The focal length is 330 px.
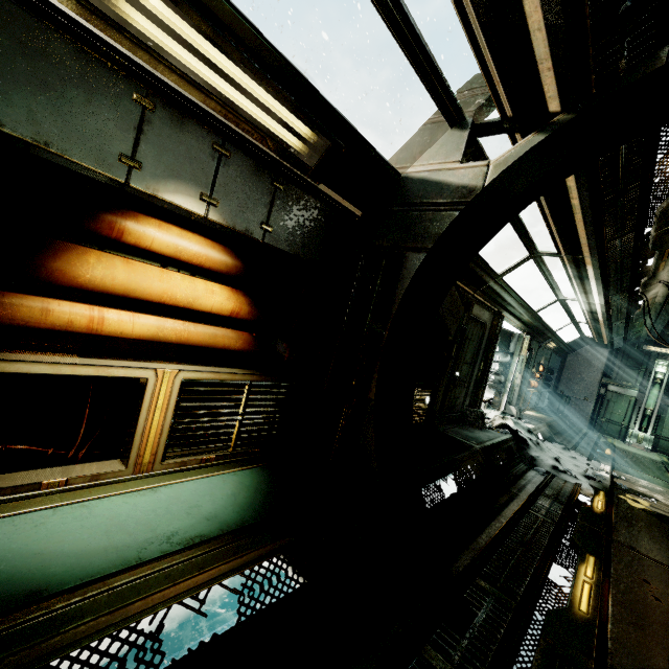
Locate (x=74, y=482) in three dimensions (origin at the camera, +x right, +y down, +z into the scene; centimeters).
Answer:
(-174, 99, 225)

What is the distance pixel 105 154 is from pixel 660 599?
648 centimetres

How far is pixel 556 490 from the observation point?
619 centimetres

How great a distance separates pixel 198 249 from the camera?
2564mm

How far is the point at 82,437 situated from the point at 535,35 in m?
4.00

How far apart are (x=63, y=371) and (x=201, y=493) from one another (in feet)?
4.28

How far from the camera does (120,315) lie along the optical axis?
2.34 m

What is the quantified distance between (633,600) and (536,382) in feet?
39.5

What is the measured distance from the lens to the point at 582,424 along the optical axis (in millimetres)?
16453

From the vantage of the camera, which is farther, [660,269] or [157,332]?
[660,269]

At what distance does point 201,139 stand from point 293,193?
0.87 metres

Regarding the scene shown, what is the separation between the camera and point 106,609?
1605 mm

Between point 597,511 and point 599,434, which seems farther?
point 599,434

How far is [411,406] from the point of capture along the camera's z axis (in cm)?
323

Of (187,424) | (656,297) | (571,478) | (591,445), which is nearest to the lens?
(187,424)

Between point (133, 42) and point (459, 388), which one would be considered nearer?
point (133, 42)

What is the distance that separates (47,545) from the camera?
5.91ft

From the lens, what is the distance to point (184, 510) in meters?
2.36

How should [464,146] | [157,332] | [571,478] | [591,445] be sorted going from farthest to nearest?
[591,445] > [571,478] > [464,146] > [157,332]

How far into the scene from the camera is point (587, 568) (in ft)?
12.4

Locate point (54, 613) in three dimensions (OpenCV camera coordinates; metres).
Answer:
(-1.24, 1.24, 1.49)

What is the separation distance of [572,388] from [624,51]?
1842 centimetres

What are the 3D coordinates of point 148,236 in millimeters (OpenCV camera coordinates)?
(-1281, -675, 2309)
